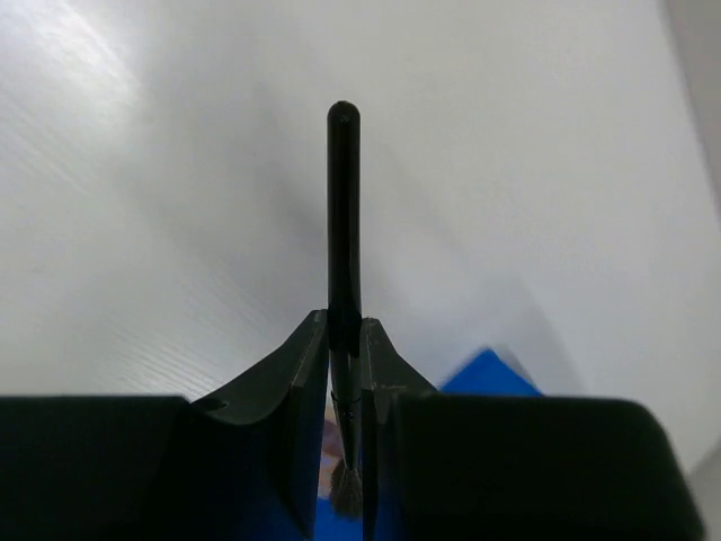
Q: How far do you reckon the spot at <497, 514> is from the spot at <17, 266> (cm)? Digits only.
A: 25.9
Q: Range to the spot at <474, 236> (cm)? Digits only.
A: 31.4
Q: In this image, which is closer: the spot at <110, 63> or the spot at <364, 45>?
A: spot at <110, 63>
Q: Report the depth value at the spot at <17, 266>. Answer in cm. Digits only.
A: 21.6
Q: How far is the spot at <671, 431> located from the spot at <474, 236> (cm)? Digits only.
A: 44.0
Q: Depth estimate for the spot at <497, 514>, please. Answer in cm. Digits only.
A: 2.9
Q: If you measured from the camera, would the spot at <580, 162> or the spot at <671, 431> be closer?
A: spot at <580, 162>
